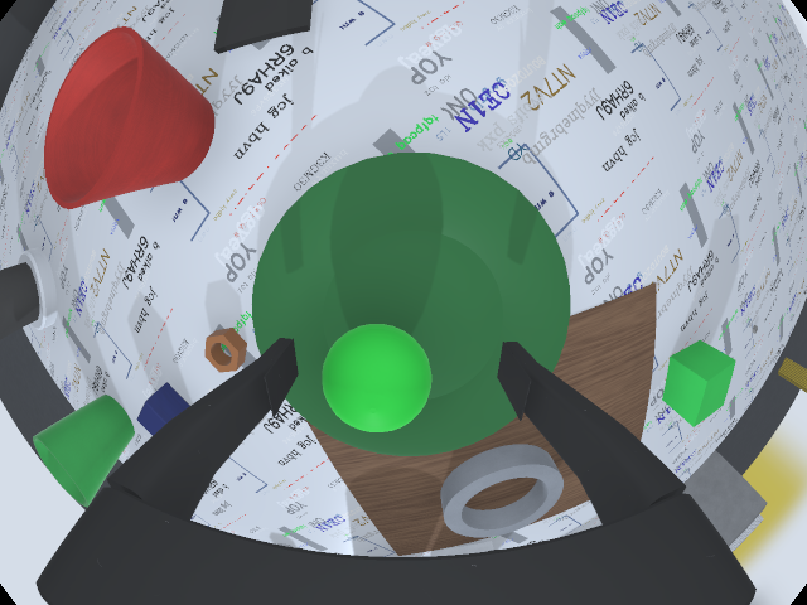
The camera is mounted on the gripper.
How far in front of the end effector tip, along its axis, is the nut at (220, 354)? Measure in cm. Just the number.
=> 2.7
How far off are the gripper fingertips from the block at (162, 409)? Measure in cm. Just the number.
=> 19.1
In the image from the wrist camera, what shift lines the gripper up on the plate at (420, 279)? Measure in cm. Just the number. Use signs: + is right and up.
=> [1.3, 3.5]
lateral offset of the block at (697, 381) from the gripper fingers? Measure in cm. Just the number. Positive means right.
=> 24.4
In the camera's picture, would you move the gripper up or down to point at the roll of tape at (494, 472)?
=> down
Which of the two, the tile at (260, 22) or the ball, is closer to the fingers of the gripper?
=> ball
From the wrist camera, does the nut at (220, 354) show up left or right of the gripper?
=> left
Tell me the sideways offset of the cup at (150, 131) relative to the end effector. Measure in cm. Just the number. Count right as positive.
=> -10.8
